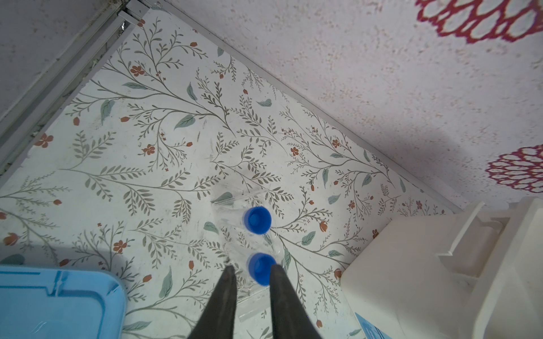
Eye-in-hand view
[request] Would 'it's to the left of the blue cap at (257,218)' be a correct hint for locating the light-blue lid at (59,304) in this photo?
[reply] yes
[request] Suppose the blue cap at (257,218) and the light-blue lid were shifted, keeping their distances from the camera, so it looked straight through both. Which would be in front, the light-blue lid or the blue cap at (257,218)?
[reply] the blue cap
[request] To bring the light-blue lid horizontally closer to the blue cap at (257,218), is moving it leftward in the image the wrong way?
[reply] yes
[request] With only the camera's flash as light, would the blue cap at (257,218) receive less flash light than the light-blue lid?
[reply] no
